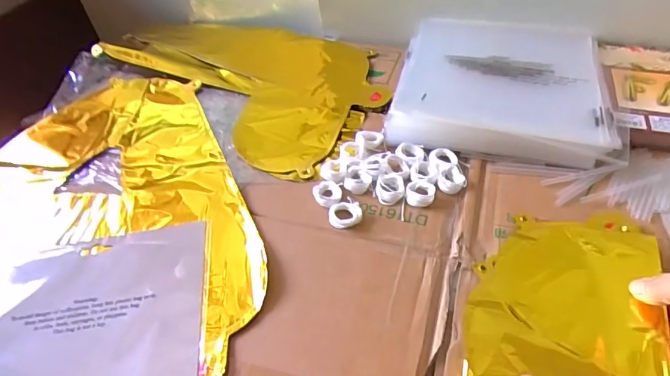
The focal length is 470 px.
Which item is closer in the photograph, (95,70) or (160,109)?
(160,109)

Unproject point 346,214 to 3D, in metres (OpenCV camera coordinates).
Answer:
(0.011, 0.024, 0.429)

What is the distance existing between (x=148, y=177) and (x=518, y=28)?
0.47 m

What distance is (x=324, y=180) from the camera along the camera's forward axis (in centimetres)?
45.9

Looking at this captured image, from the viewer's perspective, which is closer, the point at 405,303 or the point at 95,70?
the point at 405,303

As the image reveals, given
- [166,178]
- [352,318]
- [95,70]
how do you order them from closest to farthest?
[352,318], [166,178], [95,70]

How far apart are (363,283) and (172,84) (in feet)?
1.27

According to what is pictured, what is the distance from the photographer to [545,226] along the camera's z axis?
0.40 meters

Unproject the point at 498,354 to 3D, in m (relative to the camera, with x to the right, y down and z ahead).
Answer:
(0.118, 0.120, 0.332)

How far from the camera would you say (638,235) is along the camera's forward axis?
377 millimetres

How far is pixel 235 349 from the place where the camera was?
0.35m

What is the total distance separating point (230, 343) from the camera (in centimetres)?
35.9

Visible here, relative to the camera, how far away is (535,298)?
35.8cm

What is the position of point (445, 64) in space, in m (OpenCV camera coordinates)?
(0.130, -0.144, 0.549)

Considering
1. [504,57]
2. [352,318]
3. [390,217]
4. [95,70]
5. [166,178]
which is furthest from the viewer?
[95,70]

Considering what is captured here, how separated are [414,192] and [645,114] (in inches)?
10.21

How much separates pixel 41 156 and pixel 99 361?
361 mm

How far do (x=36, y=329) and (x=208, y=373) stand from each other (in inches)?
6.34

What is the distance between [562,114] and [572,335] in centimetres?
23.3

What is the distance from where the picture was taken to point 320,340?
1.150 ft

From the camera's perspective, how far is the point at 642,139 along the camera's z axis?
1.524 feet

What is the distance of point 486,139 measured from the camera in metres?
0.46

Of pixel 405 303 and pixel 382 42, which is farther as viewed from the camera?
pixel 382 42
